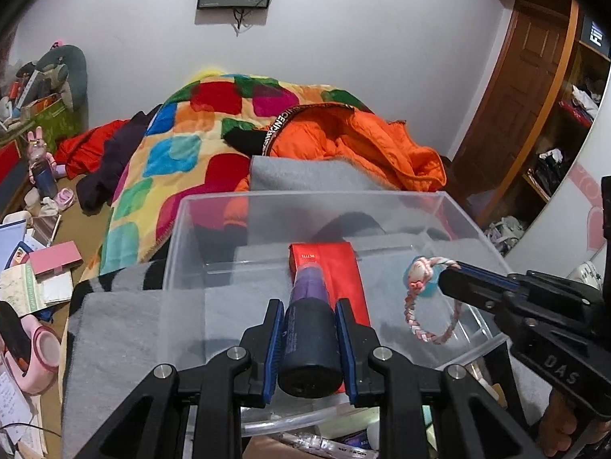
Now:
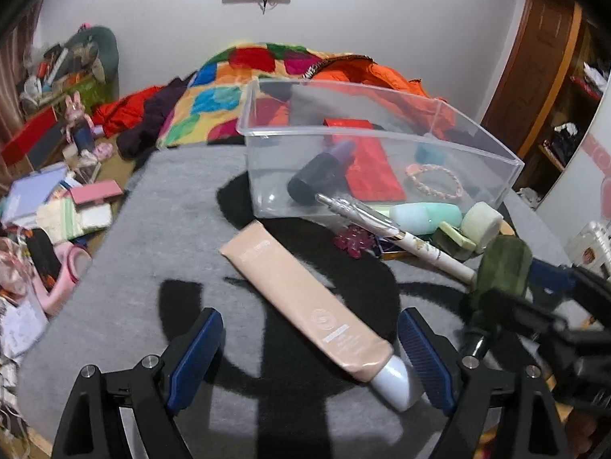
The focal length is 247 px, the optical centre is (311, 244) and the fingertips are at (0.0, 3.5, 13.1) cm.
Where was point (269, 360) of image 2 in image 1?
out of view
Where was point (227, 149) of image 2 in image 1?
[166, 300]
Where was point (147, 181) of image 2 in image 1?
[85, 343]
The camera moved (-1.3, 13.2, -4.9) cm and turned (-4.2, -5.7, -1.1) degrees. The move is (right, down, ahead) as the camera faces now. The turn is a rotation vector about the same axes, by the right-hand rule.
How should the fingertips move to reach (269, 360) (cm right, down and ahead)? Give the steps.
In image 1: out of view, so can't triangulate
Depth: about 11.2 cm
Right of the camera: about -2.1 cm
Down from the camera: about 5.7 cm
From the fingertips = (right, down, depth) - fingertips = (-2.1, 5.7, 11.2) - (0.0, 3.5, 13.1) = (-2.1, 2.2, -1.9) cm
Between the fingers? maybe
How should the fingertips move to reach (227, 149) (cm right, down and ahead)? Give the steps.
In image 1: (166, 300)
Lens distortion: too large to triangulate
Depth: about 24.4 cm
Right of the camera: about -9.1 cm
Down from the camera: about -10.3 cm
From the fingertips = (right, down, depth) - fingertips = (-9.1, -10.3, 24.4) - (0.0, 3.5, 13.1) = (-9.1, -13.8, 11.3) cm
Between the fingers? no
